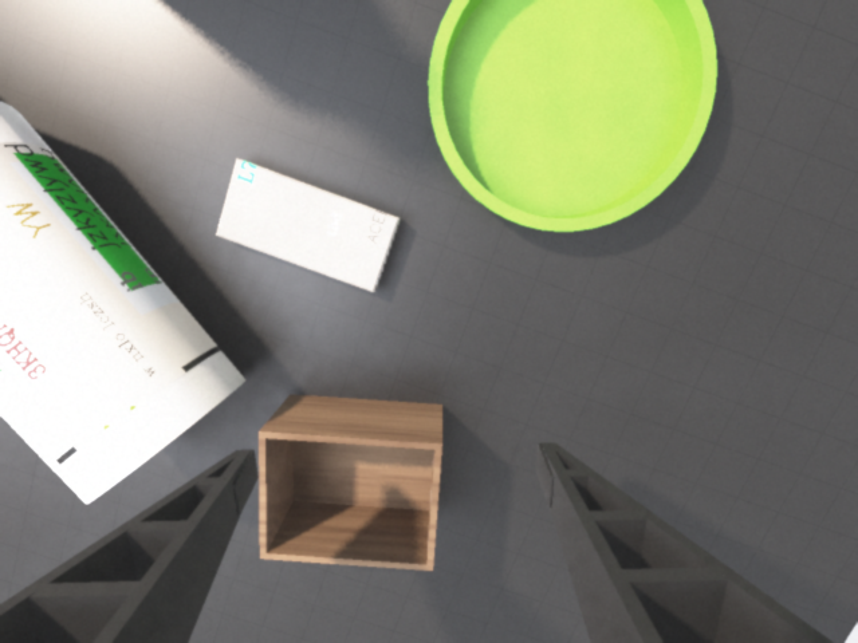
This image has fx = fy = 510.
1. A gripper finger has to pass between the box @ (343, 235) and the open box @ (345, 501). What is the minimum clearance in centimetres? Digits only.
4.9
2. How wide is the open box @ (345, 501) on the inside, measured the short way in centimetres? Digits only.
4.8
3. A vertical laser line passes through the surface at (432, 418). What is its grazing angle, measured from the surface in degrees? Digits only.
0
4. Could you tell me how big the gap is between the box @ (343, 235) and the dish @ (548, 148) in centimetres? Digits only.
2.7
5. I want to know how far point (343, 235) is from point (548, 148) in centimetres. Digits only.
8.6
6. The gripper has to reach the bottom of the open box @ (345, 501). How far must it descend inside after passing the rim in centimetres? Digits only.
3.7
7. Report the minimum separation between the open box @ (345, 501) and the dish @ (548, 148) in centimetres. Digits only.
8.3
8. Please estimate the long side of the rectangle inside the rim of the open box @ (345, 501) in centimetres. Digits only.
6.2
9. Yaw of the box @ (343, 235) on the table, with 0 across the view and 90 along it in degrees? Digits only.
20
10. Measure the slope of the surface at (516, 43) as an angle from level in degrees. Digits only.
0
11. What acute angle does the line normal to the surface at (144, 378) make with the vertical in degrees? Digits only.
45
